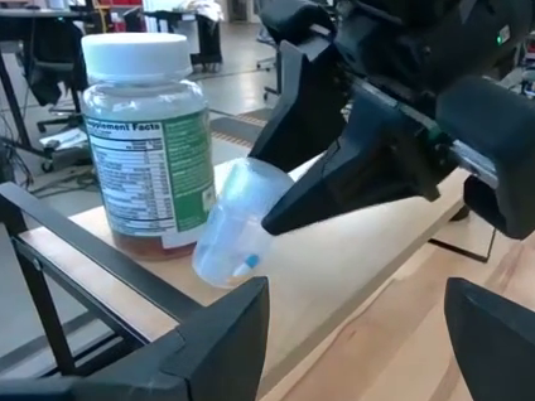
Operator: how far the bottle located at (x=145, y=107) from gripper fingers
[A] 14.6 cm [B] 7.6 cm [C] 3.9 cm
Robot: [A]
